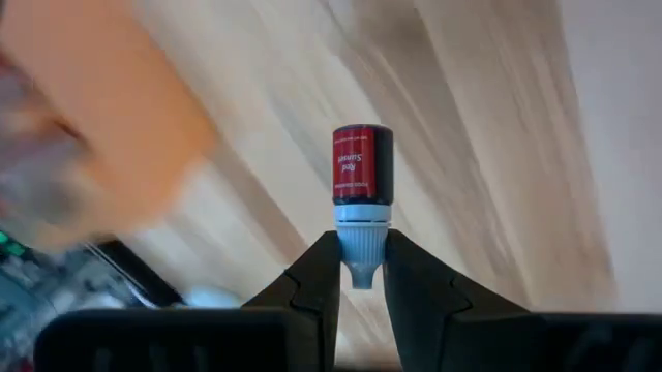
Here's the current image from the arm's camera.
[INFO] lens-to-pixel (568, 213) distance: 16.5 centimetres
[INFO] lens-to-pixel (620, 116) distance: 13.1 centimetres
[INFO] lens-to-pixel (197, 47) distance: 17.3 centimetres
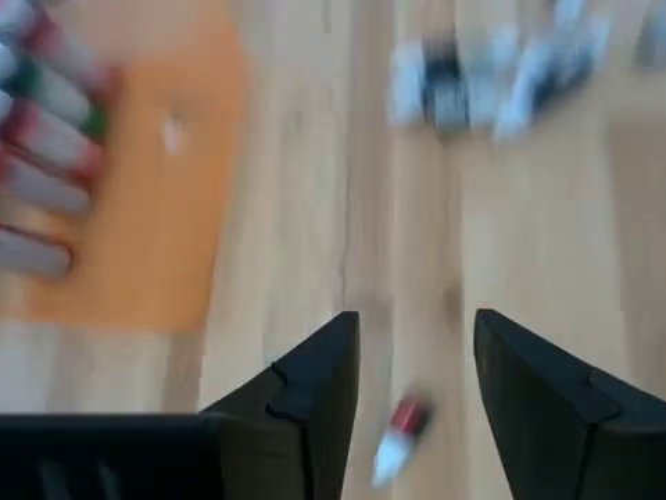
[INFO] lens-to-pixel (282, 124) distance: 34.1 centimetres
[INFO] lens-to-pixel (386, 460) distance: 24.1 centimetres
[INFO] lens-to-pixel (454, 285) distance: 26.5 centimetres
